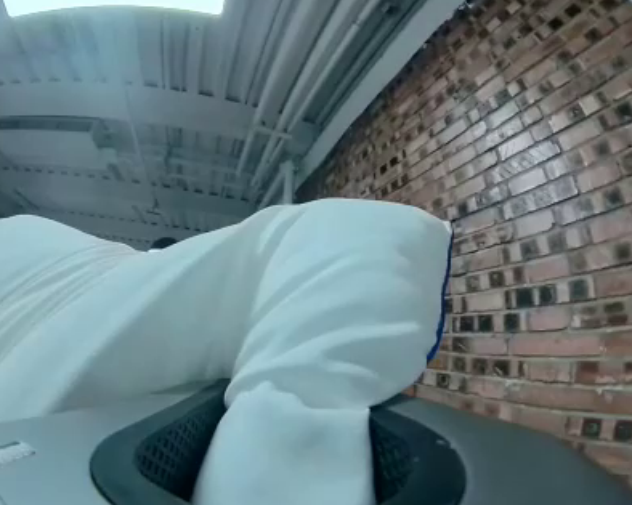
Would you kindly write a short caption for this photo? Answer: A gripper holds a piece of white fabric beside a brick wall.
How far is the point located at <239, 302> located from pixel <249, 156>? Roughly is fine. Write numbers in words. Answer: two hundred forty-three centimetres
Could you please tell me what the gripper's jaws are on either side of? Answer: The dark jaws are on either side of a bunched part of the white fabric.
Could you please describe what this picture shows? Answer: The picture shows a close view of white fabric with a blue edge between dark gripper jaws, with a brick wall to the right and a pale ceiling with beams and pipes above.
